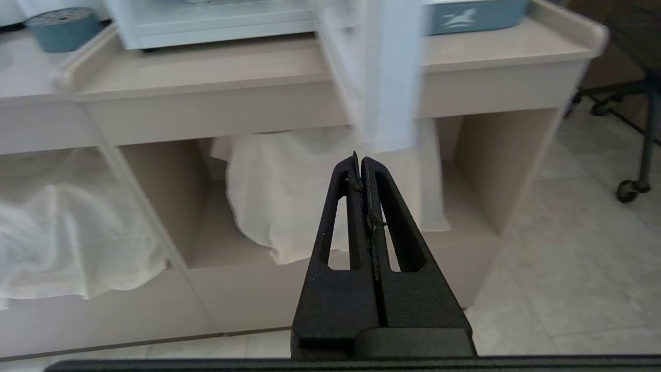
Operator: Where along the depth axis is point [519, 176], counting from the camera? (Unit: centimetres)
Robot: Around 75.2 centimetres.
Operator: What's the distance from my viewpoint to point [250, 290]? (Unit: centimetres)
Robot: Around 92.3 centimetres.
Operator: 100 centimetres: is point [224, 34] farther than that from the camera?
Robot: Nope.
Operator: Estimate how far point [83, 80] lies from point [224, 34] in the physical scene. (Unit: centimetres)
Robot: Around 23.5 centimetres.
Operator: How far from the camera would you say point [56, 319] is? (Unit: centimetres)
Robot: Around 94.3 centimetres.
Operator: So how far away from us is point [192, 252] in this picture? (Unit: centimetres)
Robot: Around 87.2 centimetres.
